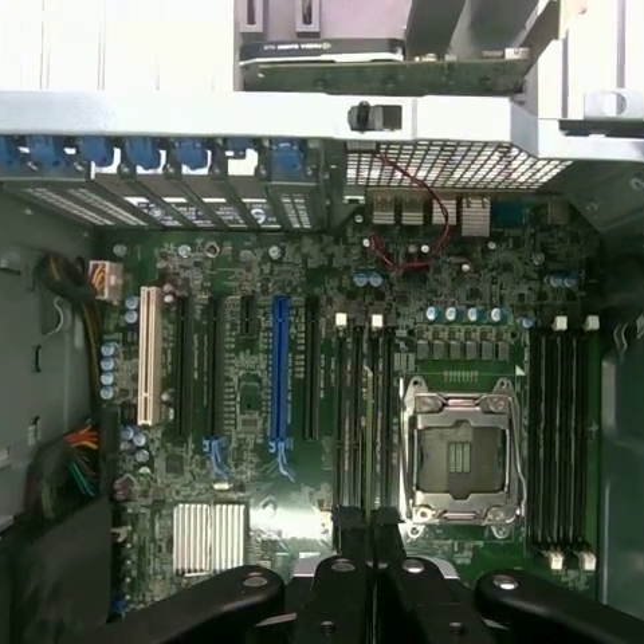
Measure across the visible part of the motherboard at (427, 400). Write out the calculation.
True span ≈ 30.8 cm
Endpoints: (118, 409), (598, 396)
Span in the image = sqrt((598 - 118)^2 + (409 - 396)^2) = 480 px
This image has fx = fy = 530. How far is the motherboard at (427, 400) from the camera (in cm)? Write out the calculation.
Distance from the camera = focal length * true span / span in the image = 530 * 30.8 / 480 = 34.0 cm
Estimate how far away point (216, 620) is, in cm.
8.8
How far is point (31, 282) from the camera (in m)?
0.275
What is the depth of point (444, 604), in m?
0.090
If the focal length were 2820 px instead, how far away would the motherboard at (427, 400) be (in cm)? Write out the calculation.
Distance from the camera = focal length * true span / span in the image = 2820 * 30.8 / 480 = 180.9 cm
